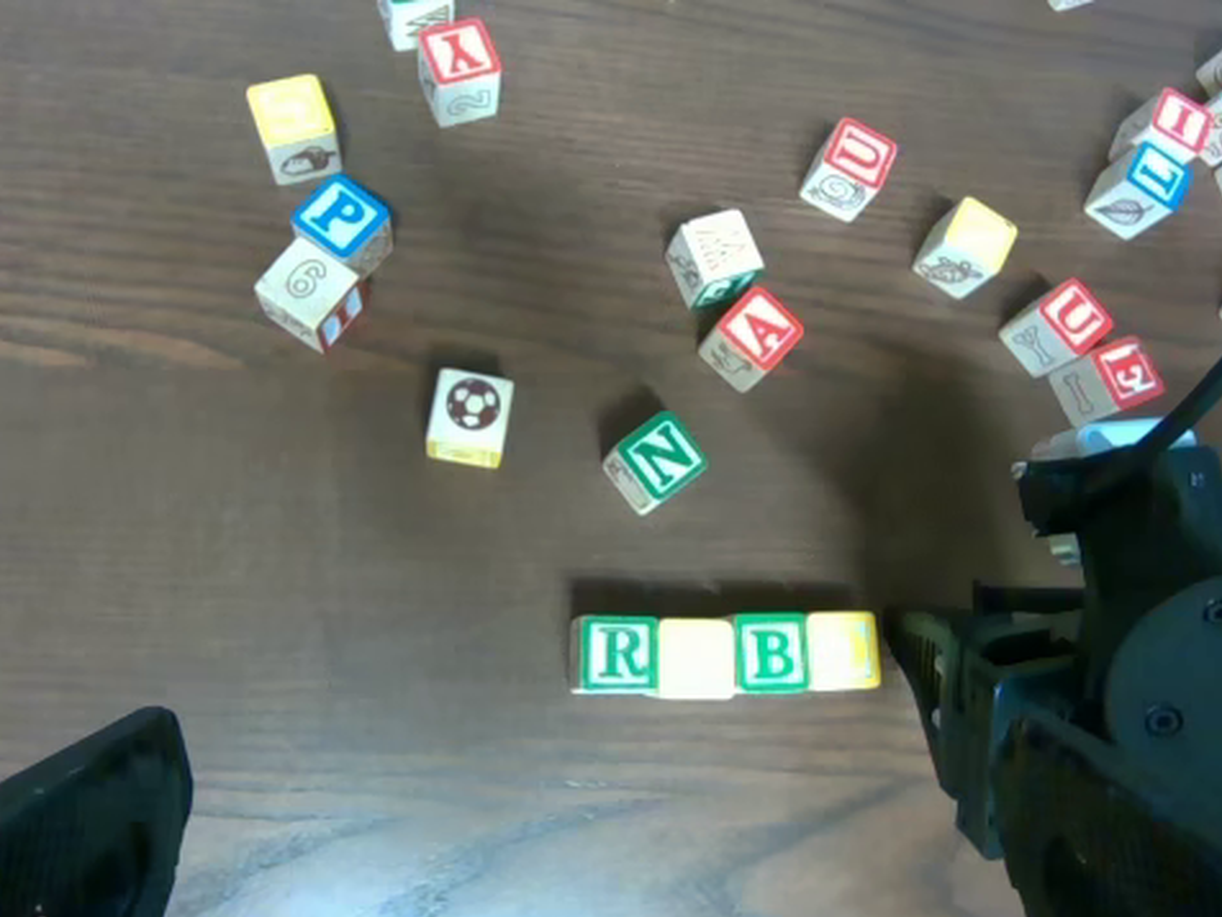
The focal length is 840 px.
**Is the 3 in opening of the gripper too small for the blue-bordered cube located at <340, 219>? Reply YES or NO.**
NO

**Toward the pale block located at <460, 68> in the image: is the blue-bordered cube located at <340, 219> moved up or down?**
up

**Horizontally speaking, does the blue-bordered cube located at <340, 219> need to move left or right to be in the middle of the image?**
right

